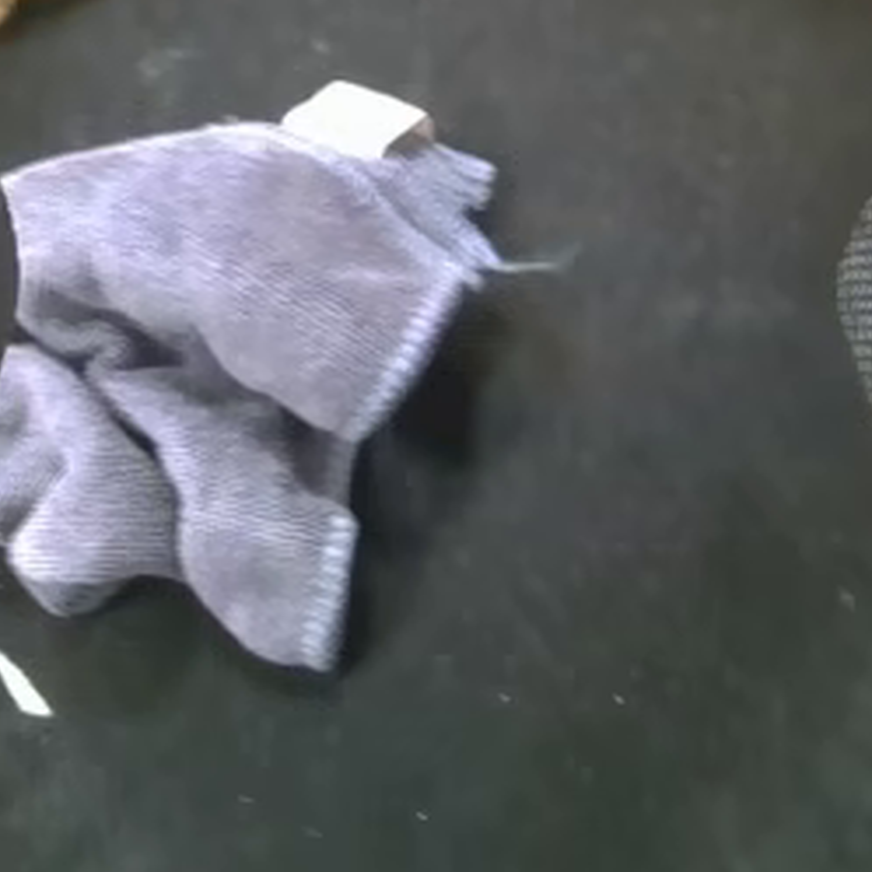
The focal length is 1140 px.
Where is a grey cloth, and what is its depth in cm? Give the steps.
Location: (253, 264)
Edge pixels: (200, 600), (263, 128)
Size in pixels = √((263 − 200)² + (600 − 128)²) = 476 px
Actual size ≈ 10.1 cm
Depth = focal length × actual size ÷ size in pixels = 1140 × 10.1 ÷ 476 = 24.2 cm
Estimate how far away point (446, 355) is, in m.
0.27
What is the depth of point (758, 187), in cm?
26.3
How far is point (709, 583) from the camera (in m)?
0.23
